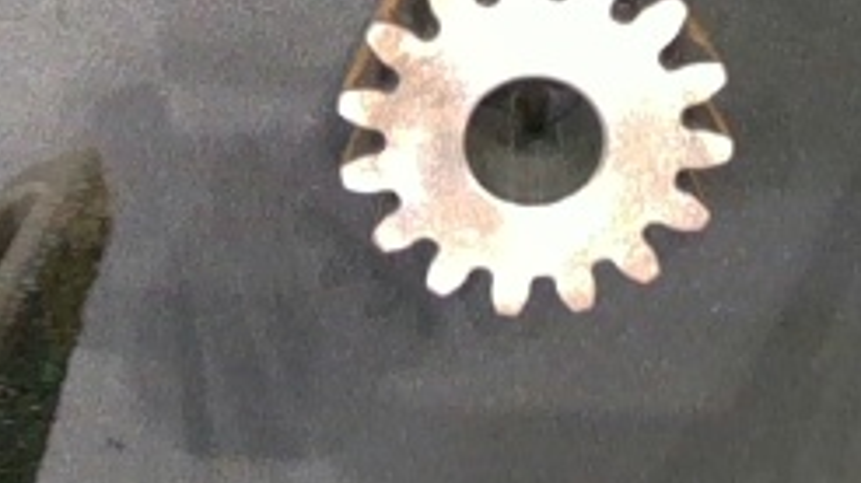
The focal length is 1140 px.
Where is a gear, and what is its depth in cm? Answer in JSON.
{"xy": [540, 43], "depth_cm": 11.5}
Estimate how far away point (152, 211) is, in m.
0.156
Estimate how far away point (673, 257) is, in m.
0.155
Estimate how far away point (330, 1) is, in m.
0.142
